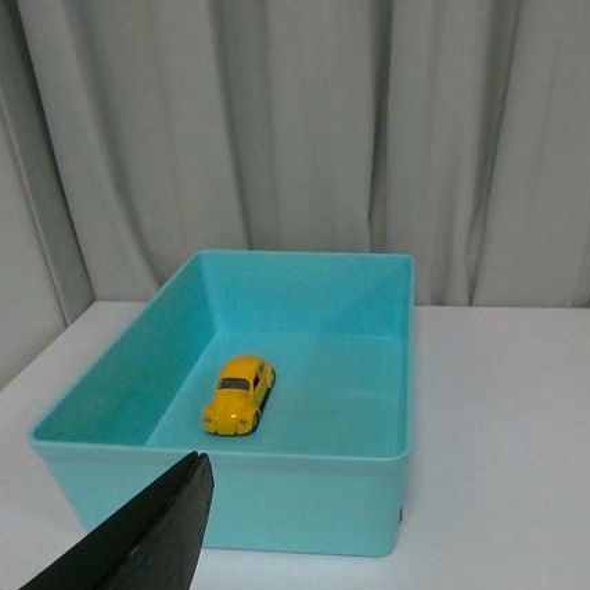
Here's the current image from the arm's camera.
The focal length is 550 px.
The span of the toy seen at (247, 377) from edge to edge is 4.2 cm.
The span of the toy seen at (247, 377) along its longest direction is 7.9 cm.
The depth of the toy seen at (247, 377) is 48.7 cm.
